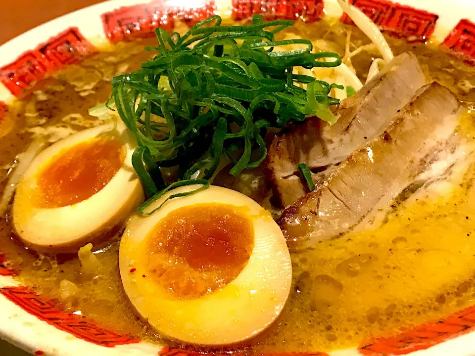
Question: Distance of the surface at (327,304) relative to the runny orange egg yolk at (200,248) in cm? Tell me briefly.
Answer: Roughly 4.0 cm in a straight line.

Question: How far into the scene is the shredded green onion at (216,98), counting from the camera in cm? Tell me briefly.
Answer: The shredded green onion at (216,98) sits about 19.3 cm away.

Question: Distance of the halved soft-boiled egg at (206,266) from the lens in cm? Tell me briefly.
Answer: That's 17.8 cm.

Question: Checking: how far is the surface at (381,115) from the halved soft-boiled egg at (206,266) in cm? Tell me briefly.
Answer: It comes to 7.8 cm.

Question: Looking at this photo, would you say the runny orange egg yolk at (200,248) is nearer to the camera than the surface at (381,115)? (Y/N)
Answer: Y

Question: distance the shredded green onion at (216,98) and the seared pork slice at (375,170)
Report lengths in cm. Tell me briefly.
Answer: I get 5.4 cm.

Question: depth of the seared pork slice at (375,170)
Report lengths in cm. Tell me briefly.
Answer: 20.0 cm or so.

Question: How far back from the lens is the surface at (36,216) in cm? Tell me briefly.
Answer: Somewhere near 19.7 cm.

